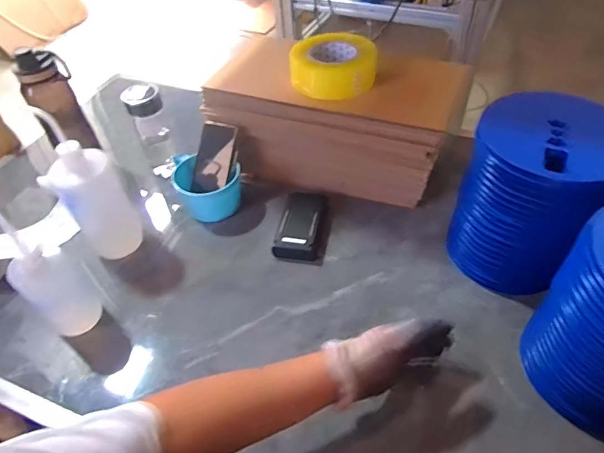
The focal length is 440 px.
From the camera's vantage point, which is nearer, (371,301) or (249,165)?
(371,301)

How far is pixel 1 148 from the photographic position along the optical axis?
93.5 centimetres

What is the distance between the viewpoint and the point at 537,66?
6.395 ft

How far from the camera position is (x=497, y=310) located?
62.5 cm

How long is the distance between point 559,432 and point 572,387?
0.182ft

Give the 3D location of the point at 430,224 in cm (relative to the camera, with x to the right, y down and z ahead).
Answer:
(21.3, -0.3, 72.5)

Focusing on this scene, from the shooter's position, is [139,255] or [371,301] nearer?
[371,301]

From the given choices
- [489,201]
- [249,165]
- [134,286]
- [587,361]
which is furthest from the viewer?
[249,165]

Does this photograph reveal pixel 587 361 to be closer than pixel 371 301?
Yes

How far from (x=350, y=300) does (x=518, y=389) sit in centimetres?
24.0

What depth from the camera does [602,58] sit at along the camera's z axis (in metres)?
1.82

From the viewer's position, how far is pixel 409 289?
655 mm

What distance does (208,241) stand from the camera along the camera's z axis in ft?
2.38

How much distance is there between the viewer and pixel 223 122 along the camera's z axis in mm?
748

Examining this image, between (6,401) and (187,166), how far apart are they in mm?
429

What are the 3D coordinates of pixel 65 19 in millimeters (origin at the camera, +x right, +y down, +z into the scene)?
(-1145, -1005, 2115)

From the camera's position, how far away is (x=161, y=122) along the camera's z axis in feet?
2.57

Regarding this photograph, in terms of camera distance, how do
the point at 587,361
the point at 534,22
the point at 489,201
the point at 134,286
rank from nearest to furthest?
the point at 587,361 < the point at 489,201 < the point at 134,286 < the point at 534,22

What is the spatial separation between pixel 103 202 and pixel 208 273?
0.19 meters

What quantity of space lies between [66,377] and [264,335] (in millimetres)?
274

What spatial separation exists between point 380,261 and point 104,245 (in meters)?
0.44

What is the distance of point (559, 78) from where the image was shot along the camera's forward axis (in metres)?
1.86

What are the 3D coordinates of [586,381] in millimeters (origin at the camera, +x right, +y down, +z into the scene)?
(322, 175, 494)
